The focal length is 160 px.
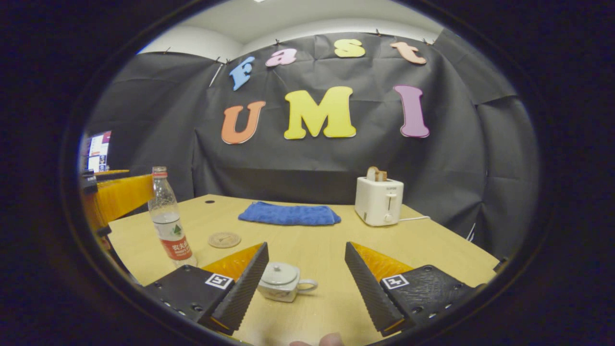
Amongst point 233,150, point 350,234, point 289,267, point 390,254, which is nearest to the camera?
point 289,267

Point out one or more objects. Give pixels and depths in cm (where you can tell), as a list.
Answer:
- table [432, 250]: 28.1 cm
- water bottle [169, 225]

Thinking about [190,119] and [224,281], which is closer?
[224,281]

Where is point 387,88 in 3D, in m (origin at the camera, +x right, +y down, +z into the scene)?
(0.430, -0.598, 0.595)

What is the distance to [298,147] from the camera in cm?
80.1

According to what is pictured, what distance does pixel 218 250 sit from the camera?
0.999 feet

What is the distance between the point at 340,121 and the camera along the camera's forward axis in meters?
0.711

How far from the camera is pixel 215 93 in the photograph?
1006 millimetres

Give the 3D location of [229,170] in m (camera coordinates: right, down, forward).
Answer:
(-0.507, -0.134, 0.957)

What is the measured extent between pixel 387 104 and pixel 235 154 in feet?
3.136

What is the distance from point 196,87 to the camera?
2.925 feet

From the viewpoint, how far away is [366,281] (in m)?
0.080

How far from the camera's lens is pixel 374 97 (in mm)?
630

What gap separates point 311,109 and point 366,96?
30.6cm

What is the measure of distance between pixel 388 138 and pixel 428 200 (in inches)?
16.39

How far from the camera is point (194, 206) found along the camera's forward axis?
0.621 m

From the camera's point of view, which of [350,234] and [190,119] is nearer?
[350,234]

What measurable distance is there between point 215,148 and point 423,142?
1294 mm
